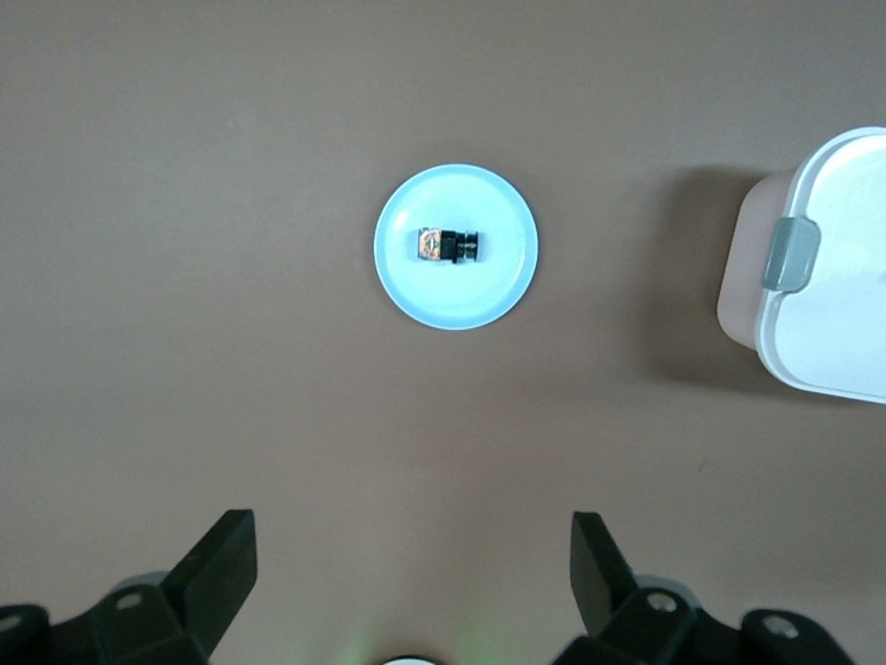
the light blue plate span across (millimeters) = 186
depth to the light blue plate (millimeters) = 607
